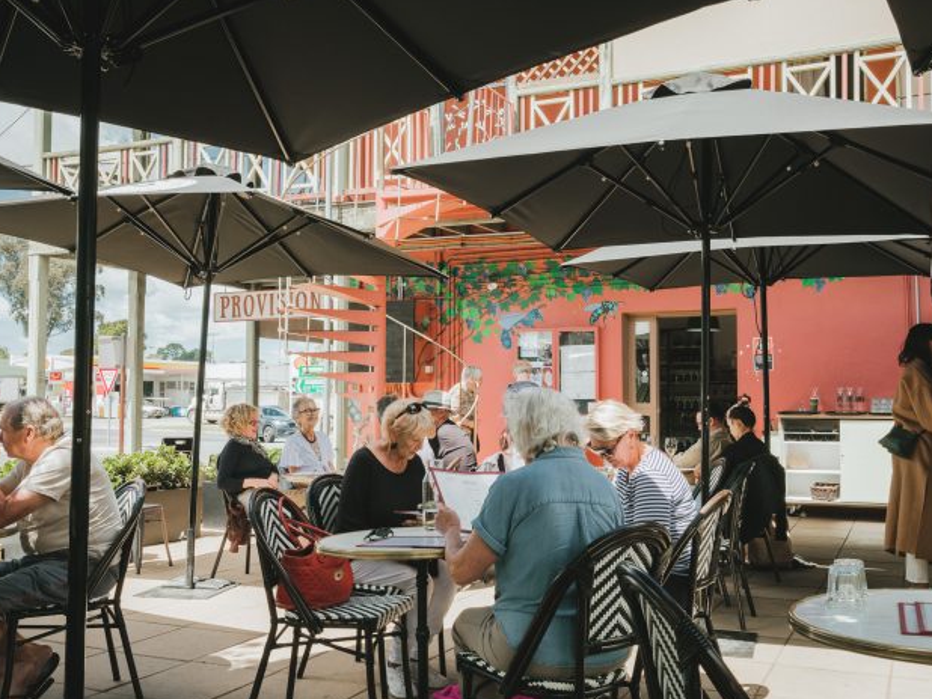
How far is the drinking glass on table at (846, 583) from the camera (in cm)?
239.1
